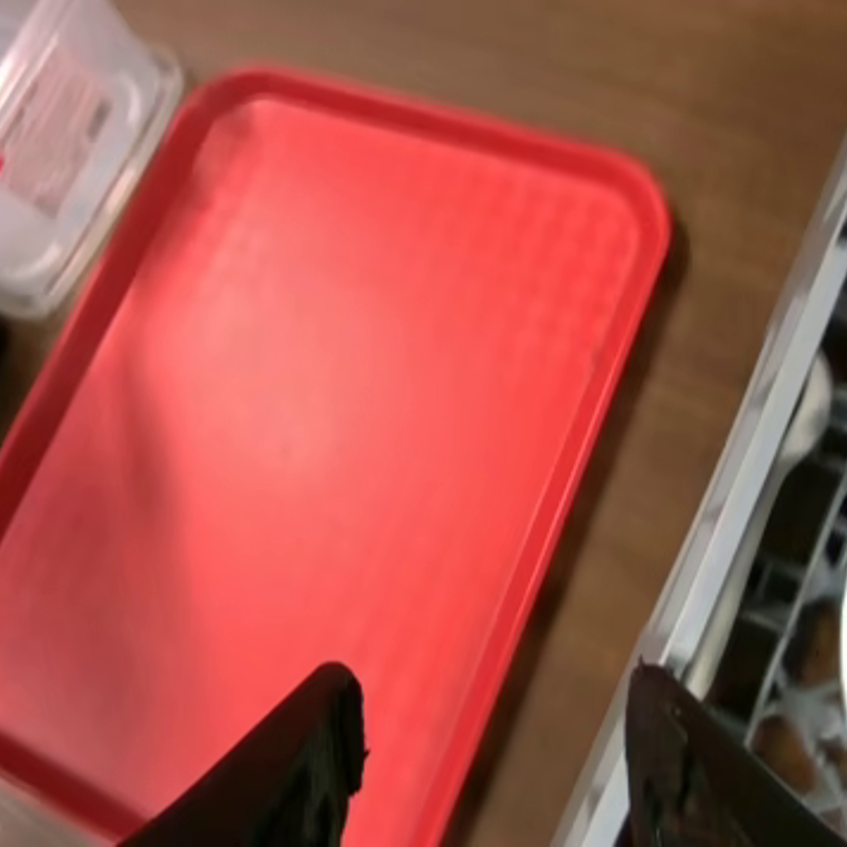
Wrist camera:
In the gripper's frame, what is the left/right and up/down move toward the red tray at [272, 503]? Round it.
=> Shift 11 centimeters left and 14 centimeters down.
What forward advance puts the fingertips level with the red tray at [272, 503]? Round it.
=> Approx. 27 centimeters.
